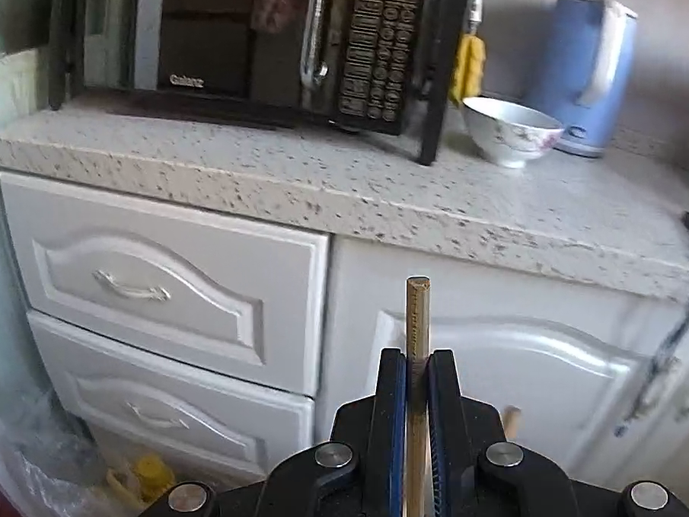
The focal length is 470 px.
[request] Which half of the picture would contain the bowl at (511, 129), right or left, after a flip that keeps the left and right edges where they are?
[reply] Right.
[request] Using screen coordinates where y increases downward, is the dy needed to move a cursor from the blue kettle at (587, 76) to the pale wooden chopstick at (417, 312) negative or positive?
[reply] Positive.
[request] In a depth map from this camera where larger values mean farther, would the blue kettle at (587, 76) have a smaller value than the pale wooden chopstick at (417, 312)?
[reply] No.
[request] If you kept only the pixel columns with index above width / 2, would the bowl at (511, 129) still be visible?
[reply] Yes.
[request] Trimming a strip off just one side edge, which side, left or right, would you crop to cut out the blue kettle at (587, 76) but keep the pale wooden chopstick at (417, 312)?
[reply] Right.
